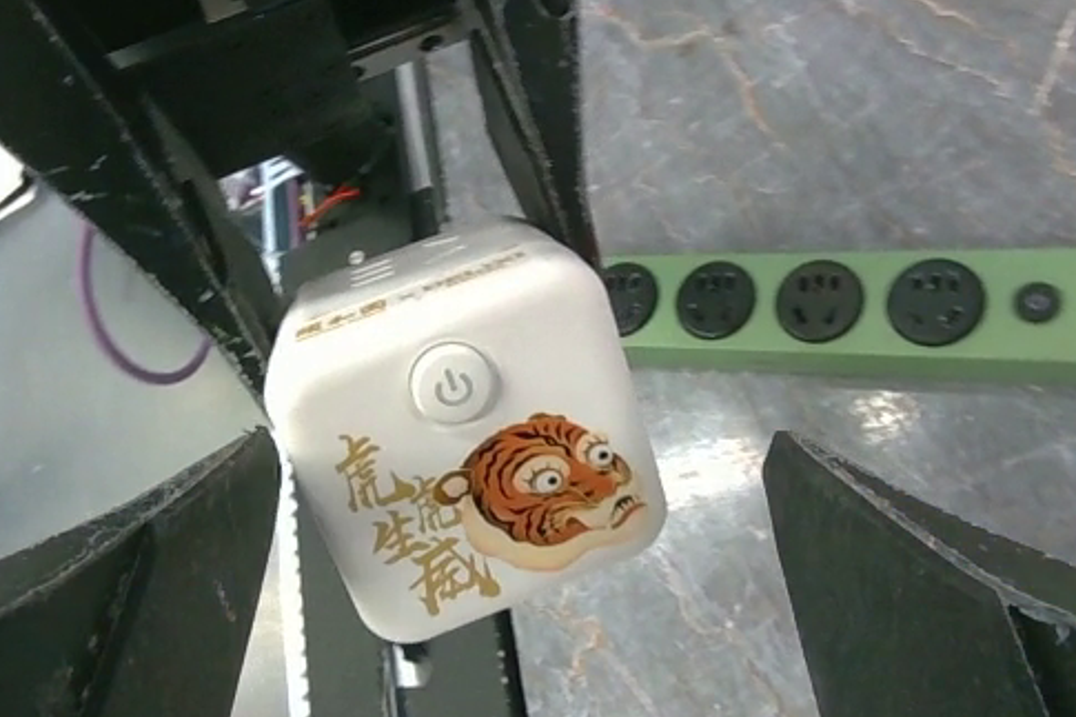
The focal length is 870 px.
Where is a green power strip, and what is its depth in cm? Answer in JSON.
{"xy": [1057, 325], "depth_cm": 31.9}
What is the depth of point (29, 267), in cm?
69.9
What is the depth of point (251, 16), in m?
0.158
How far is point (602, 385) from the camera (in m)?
0.138
